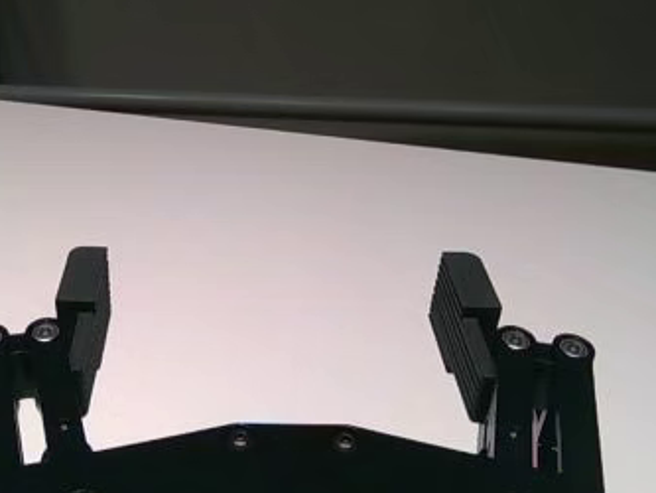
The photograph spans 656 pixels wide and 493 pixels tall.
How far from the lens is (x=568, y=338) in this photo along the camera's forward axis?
0.515 feet

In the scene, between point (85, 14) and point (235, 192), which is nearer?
point (235, 192)

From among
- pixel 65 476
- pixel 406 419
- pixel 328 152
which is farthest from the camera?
pixel 328 152

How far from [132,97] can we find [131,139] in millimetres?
350

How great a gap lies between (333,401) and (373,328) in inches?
1.77

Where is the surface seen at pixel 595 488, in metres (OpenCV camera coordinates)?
(0.041, 0.037, 0.132)

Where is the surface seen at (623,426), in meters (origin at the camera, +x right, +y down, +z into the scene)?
(0.105, 0.064, 0.301)

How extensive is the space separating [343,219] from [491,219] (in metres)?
0.074

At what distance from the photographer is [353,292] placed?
35.0 cm

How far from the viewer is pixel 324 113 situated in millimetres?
794

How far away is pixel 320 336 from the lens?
0.325m

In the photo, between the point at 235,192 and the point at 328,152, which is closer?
the point at 235,192

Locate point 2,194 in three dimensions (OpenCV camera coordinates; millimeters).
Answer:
(-171, -27, 390)

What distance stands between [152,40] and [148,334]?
671 mm

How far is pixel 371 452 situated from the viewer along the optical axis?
11.8 cm

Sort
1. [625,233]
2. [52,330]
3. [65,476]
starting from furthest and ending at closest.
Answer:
[625,233]
[52,330]
[65,476]

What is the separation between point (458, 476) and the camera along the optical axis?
0.384 feet

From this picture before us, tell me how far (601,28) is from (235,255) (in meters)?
0.700

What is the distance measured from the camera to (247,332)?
0.322 meters

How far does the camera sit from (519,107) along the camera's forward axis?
0.806 meters

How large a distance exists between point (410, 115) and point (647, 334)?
0.487m

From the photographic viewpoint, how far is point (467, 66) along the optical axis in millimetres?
936

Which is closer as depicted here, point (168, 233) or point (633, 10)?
point (168, 233)
